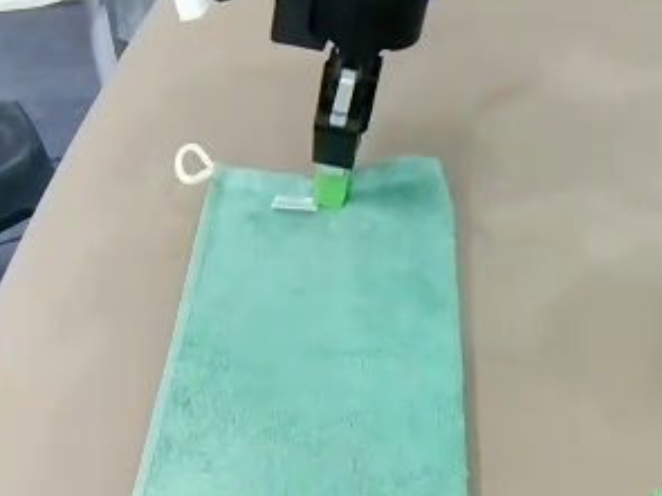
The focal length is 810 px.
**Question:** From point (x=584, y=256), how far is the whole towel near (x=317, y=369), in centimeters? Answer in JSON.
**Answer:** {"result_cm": 20}

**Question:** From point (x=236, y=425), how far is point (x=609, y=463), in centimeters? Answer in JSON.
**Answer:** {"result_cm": 21}

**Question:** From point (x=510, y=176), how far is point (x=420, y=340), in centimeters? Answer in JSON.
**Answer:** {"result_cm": 17}

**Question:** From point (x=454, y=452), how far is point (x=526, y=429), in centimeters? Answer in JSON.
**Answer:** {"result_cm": 4}

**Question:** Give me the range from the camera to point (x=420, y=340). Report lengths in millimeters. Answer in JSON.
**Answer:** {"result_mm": 482}

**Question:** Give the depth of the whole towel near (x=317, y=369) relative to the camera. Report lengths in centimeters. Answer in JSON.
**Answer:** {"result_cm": 47}

